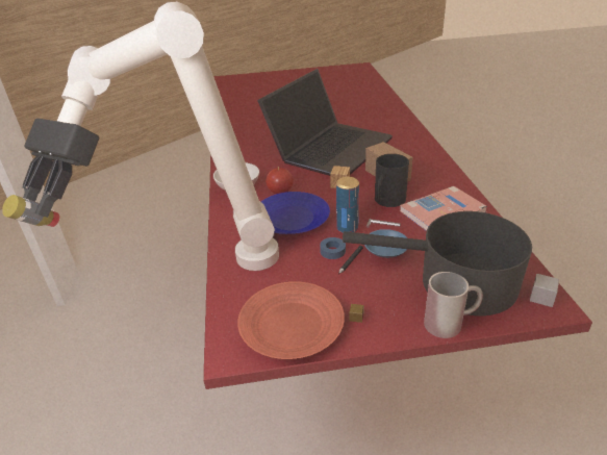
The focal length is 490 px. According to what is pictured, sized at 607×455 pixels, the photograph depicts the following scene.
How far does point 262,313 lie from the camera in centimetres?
98.4

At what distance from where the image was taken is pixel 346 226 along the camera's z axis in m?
1.18

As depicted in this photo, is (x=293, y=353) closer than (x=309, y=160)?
Yes

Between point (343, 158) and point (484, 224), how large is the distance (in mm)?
557

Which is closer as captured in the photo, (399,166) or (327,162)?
(399,166)

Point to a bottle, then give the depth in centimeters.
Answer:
(27, 211), 89.8 centimeters

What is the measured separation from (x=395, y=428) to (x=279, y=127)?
3.388 ft

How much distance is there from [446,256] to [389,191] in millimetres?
243

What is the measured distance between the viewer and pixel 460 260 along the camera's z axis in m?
1.09

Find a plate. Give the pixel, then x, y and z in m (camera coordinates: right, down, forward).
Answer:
(291, 320), at (-0.024, 0.182, 0.969)

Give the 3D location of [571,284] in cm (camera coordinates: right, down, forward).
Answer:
(115.0, 24.6, 211.4)

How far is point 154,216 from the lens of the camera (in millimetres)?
2727

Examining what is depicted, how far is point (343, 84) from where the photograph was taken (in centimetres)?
207.4

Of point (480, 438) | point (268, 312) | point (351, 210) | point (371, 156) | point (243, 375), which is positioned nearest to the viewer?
point (243, 375)

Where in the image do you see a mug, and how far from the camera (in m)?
(390, 179), 1.241 m

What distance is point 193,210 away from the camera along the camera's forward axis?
9.025 feet

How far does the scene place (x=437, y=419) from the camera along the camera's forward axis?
64.08 inches

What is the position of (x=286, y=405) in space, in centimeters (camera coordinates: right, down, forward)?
(-5.7, 61.1, 170.0)

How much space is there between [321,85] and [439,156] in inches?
18.51

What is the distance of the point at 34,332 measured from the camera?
204.6cm
